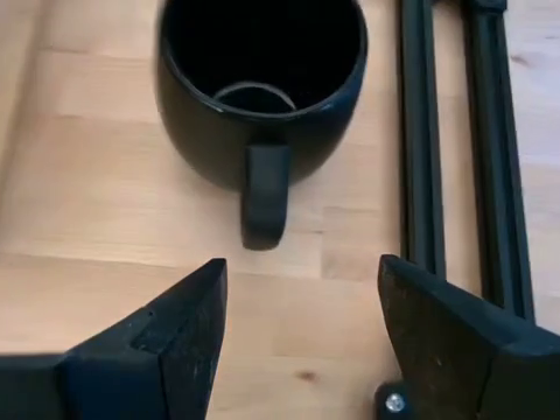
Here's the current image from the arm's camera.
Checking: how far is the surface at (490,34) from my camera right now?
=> 292 mm
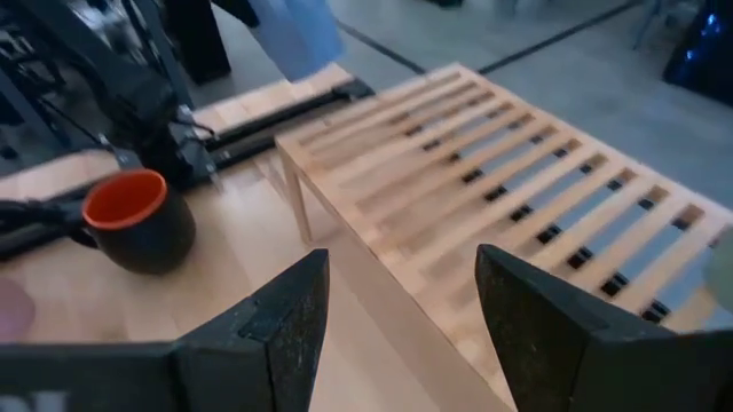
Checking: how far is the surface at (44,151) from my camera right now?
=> 1761 mm
